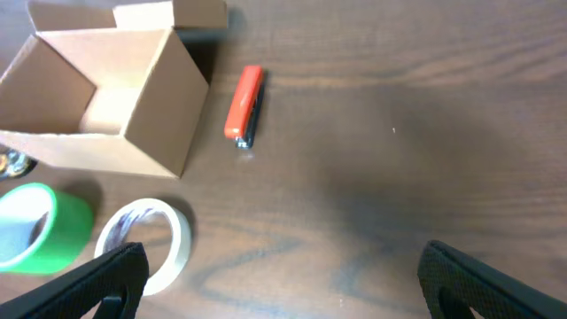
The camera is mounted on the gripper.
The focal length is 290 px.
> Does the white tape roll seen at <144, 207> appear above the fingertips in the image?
Yes.
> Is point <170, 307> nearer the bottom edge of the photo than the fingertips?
Yes.
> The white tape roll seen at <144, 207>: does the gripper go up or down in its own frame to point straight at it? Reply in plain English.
Move the gripper down.
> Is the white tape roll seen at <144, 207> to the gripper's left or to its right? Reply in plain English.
Easy: left.
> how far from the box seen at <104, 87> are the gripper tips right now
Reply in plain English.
Roughly 44.1 cm.
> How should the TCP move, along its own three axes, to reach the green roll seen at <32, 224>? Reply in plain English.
Go 29.6 cm to the left, 14.0 cm down and 20.0 cm forward.
